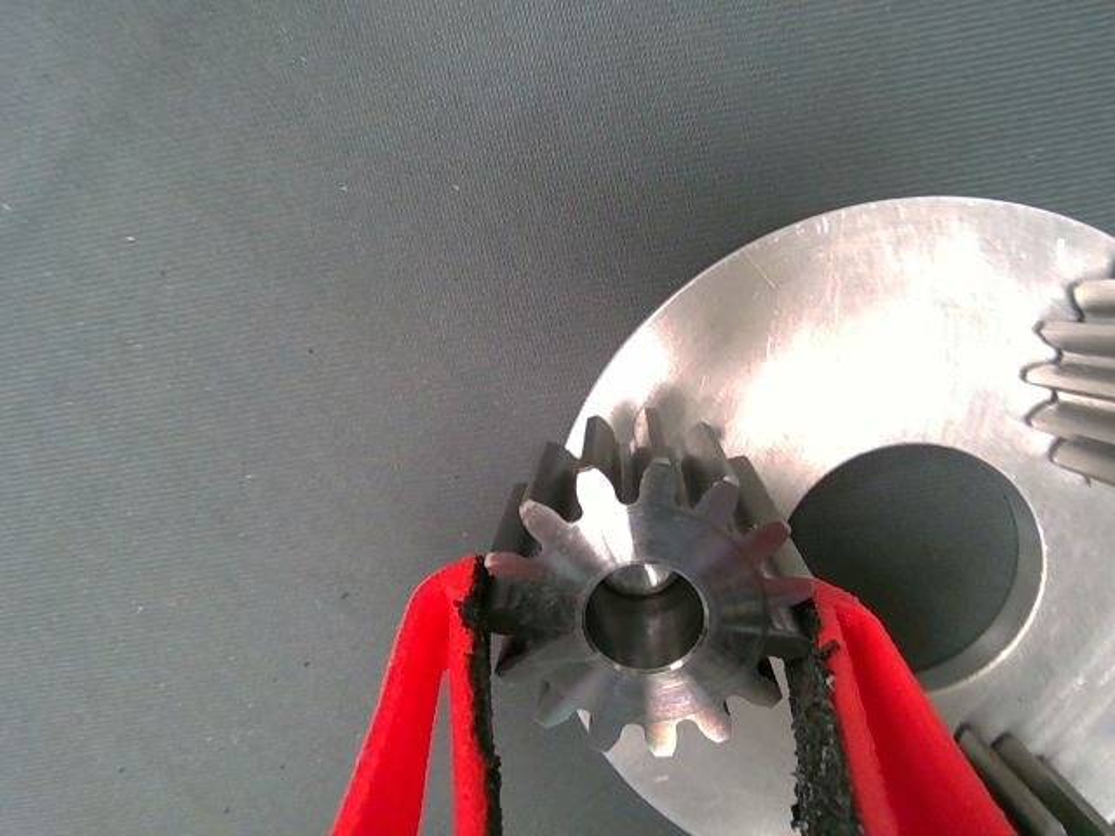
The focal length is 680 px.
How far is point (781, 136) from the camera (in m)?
0.119
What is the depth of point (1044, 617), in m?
0.121
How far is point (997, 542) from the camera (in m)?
0.122
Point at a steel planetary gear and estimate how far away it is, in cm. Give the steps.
Pixel: (640, 601)
Edges: (521, 680), (767, 496)
Size in pixels = √((767 − 521)² + (680 − 496)²) = 307 px
Actual size ≈ 3.9 cm
Depth = focal length × actual size ÷ size in pixels = 680 × 3.9 ÷ 307 = 8.6 cm
